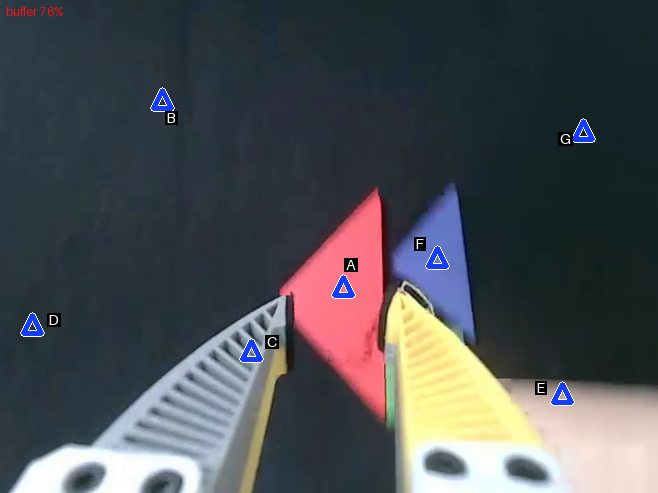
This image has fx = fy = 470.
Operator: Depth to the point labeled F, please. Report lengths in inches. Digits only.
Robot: 8.5
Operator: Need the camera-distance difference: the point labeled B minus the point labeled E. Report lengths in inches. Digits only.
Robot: 1.3
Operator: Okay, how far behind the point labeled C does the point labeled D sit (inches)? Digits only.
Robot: 4.5
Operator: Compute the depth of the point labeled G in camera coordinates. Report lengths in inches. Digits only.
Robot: 8.9
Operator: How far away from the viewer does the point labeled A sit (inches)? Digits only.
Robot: 8.6
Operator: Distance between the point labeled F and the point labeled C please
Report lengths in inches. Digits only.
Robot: 5.1
